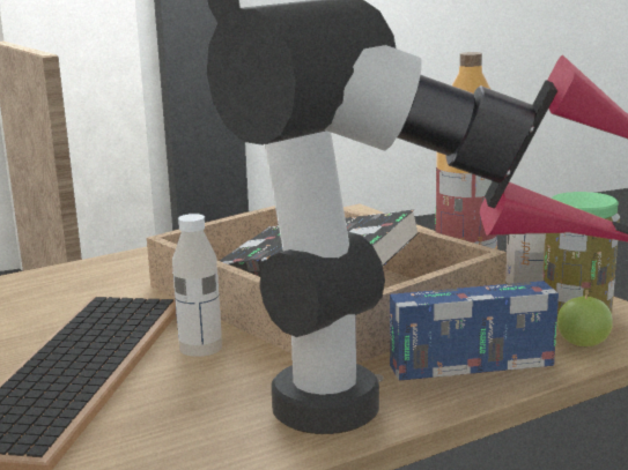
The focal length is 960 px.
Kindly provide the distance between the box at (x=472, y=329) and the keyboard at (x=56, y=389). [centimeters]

46.1

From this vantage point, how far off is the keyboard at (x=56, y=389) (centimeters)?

102.9

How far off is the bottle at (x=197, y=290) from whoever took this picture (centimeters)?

112.0

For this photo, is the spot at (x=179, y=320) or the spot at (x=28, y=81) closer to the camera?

spot at (x=179, y=320)

